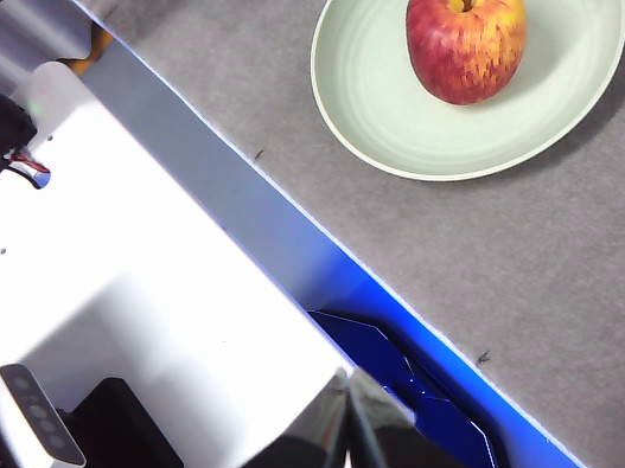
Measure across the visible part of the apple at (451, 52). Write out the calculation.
True span: about 6.5 cm
Opposite edges: (408, 52), (522, 52)
Span in pixels = 522 - 408 = 114 px
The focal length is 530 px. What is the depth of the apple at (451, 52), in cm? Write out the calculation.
Depth = focal length * true span / span in pixels = 530 * 6.5 / 114 = 30.2 cm
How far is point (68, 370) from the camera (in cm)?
39.8
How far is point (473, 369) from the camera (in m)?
0.320
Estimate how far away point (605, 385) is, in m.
0.296
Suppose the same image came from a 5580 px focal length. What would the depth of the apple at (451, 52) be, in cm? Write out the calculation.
Depth = focal length * true span / span in pixels = 5580 * 6.5 / 114 = 318.2 cm
